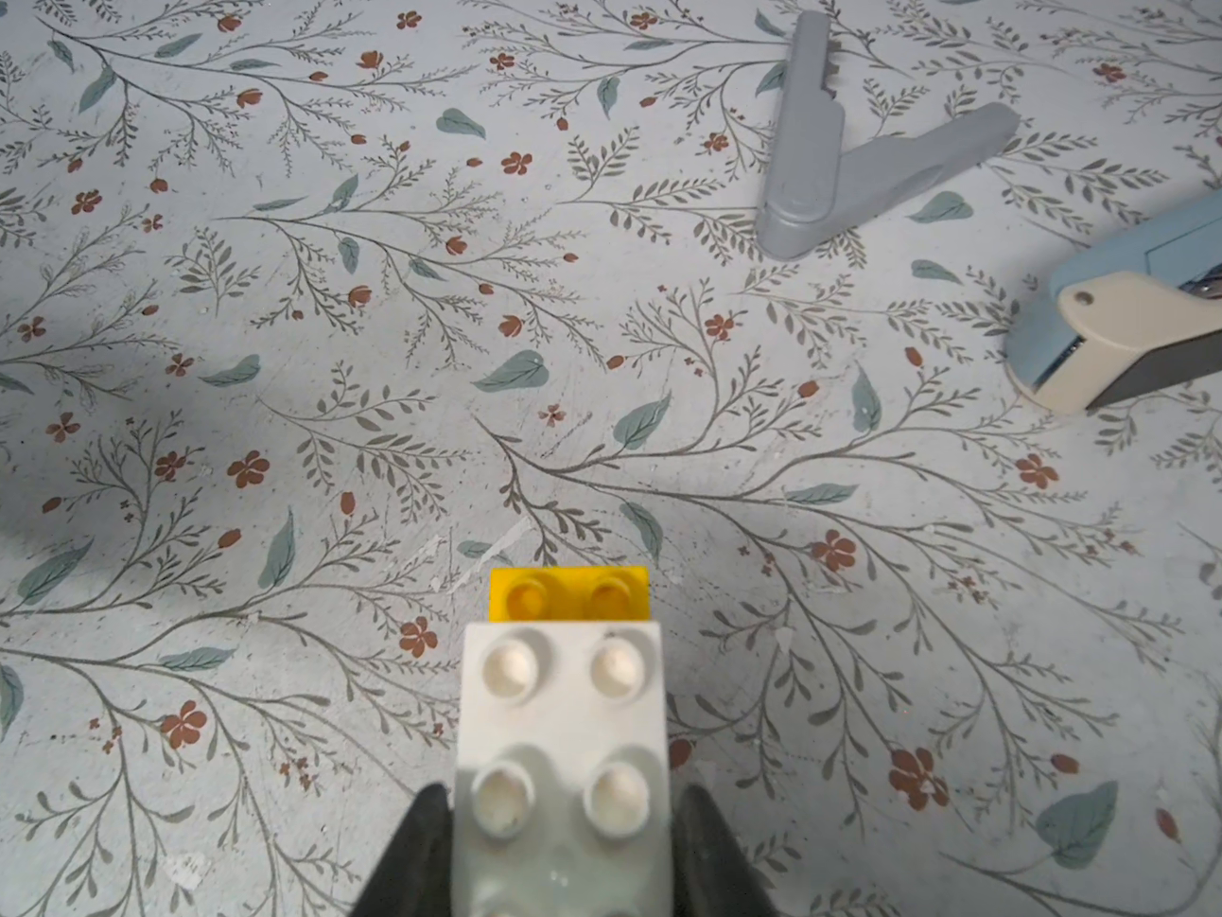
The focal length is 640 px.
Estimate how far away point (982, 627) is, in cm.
23.4
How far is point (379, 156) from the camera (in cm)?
35.1
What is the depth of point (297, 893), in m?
0.209
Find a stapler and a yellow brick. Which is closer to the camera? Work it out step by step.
Stapler: at (1219, 288), depth ≈ 25.6 cm
Yellow brick: at (564, 591), depth ≈ 10.3 cm
Compare the depths: 10.3 < 25.6
Answer: yellow brick
